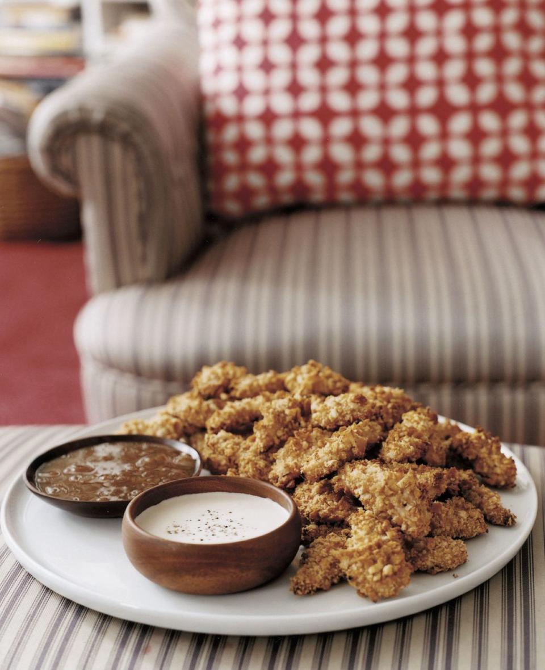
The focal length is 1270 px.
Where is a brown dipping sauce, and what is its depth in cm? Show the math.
Pixel: (111, 471)
Edge pixels: (34, 480), (194, 461)
Span in the image = sqrt((194 - 34)^2 + (480 - 461)^2) = 161 px
Actual span ≈ 11.8 cm
Distance = focal length * actual span / span in the image = 1270 * 11.8 / 161 = 93.1 cm
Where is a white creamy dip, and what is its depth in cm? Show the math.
Pixel: (212, 518)
Edge pixels: (136, 520), (287, 514)
Span in the image = sqrt((287 - 136)^2 + (520 - 514)^2) = 151 px
Actual span ≈ 10.1 cm
Distance = focal length * actual span / span in the image = 1270 * 10.1 / 151 = 84.9 cm
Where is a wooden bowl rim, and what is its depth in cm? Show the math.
Pixel: (93, 442)
Edge pixels: (22, 477), (194, 447)
Span in the image = sqrt((194 - 22)^2 + (477 - 447)^2) = 175 px
Actual span ≈ 13.1 cm
Distance = focal length * actual span / span in the image = 1270 * 13.1 / 175 = 95.1 cm
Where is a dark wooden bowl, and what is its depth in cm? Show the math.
Pixel: (212, 557)
Edge pixels: (123, 544), (300, 542)
Span in the image = sqrt((300 - 123)^2 + (544 - 542)^2) = 177 px
Actual span ≈ 11.3 cm
Distance = focal length * actual span / span in the image = 1270 * 11.3 / 177 = 81.1 cm
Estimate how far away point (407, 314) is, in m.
1.36
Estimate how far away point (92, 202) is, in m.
1.44
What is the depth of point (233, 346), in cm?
136.8
